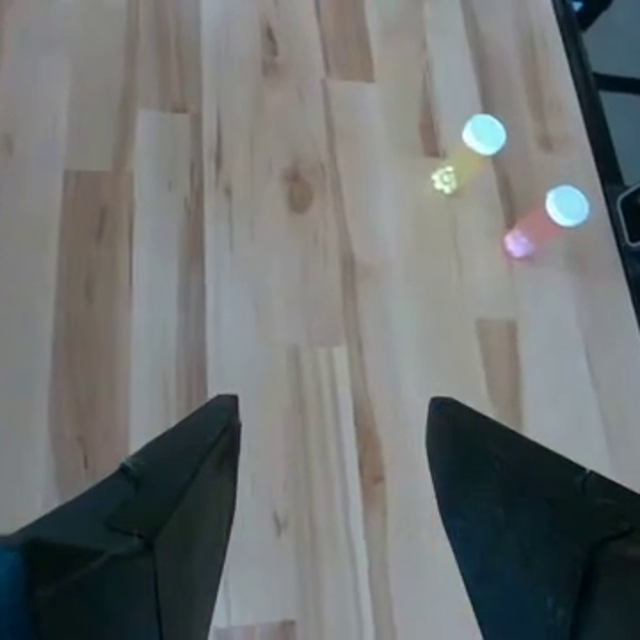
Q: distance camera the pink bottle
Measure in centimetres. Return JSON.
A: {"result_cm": 36}
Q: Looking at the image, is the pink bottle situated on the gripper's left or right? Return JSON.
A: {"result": "right"}
